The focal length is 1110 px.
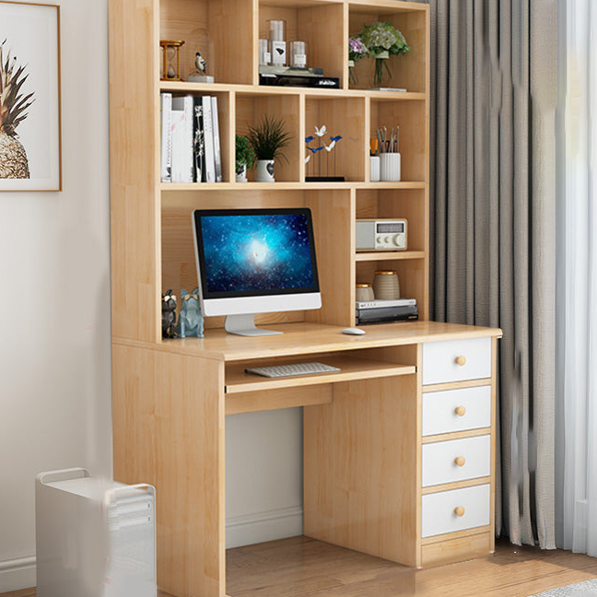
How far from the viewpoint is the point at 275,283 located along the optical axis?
154 inches

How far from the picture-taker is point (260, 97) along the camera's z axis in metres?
4.02

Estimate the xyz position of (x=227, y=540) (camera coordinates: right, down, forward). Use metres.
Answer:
(-0.26, 0.90, 4.12)

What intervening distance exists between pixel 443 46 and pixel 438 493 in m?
1.70

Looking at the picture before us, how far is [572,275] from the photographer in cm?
399

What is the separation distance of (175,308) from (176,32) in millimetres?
971

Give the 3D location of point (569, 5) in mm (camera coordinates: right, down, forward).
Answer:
(960, -1035, 3939)

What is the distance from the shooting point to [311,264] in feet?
13.1

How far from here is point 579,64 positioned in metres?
3.93

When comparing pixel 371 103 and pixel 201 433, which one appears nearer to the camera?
pixel 201 433

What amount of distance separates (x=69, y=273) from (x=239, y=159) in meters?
0.70

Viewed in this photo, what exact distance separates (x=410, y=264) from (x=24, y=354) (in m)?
1.54

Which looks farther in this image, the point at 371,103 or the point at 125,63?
the point at 371,103

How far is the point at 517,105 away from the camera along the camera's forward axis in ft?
13.3

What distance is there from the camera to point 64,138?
12.1ft

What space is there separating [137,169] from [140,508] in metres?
1.10

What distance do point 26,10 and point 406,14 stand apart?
1500 millimetres

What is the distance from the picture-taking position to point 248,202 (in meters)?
4.12

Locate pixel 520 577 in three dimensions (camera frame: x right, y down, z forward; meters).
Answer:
(0.75, 0.94, 3.76)

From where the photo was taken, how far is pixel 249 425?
419cm

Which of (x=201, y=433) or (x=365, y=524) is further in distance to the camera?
(x=365, y=524)
